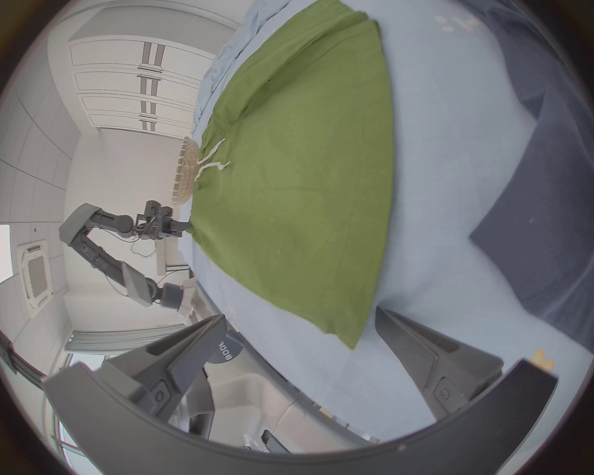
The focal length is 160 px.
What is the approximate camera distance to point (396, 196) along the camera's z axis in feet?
0.257

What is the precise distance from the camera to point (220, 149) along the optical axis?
27.6 cm

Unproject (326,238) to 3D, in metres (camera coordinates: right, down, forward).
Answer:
(0.021, 0.001, 0.106)

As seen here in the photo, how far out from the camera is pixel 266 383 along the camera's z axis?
0.160m

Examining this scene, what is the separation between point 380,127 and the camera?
78 millimetres

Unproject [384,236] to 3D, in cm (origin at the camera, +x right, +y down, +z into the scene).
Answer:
(4.8, -0.1, 8.0)

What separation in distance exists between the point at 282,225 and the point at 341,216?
5.6 centimetres

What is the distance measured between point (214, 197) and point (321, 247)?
0.821 ft

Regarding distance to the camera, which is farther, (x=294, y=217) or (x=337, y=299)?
(x=294, y=217)

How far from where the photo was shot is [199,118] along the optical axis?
0.863 meters

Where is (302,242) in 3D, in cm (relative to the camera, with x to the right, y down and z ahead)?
(0.5, 0.3, 12.0)

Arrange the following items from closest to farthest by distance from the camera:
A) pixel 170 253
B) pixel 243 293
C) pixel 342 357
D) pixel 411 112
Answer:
pixel 411 112 → pixel 342 357 → pixel 243 293 → pixel 170 253

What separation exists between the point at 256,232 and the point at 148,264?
349.3 centimetres

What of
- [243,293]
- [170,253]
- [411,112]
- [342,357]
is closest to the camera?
[411,112]

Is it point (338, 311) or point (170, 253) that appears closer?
point (338, 311)

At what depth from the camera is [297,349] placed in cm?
13.4

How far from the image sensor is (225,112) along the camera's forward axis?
211 millimetres

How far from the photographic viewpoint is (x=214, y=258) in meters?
0.242

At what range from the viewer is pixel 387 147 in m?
0.076

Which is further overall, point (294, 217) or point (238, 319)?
point (238, 319)

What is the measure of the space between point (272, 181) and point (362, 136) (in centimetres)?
9.1

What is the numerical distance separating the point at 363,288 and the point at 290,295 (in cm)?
5.7

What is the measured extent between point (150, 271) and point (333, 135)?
362.3cm
